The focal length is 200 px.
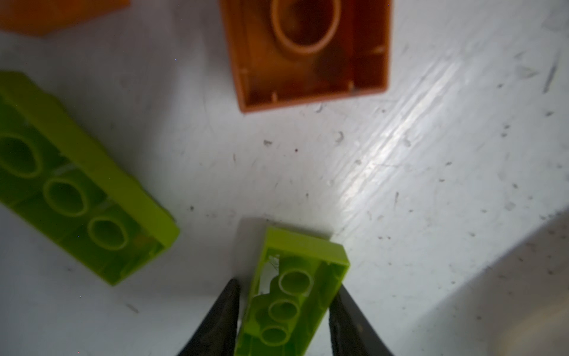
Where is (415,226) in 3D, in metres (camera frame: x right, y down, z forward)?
(0.054, 0.021, 0.083)

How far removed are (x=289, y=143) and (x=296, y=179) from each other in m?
0.013

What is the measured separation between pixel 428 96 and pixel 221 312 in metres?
0.099

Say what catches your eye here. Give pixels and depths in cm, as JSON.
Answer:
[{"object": "table", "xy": [399, 184], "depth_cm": 7.6}]

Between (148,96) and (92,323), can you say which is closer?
(148,96)

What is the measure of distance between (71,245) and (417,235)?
133mm

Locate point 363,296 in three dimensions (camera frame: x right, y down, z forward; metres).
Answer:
(0.039, 0.056, 0.098)

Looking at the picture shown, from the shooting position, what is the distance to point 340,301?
0.255ft

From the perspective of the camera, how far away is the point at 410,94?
6.4cm

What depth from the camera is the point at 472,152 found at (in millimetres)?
71

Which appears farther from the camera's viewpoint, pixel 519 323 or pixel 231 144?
pixel 519 323

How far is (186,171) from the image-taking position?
0.242 ft

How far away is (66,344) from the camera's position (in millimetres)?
112

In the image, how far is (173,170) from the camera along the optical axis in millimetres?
74

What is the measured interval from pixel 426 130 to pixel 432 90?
0.47 inches

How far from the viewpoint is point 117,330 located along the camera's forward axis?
10.8 cm

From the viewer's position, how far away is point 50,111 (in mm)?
58

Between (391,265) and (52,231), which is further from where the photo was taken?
(391,265)
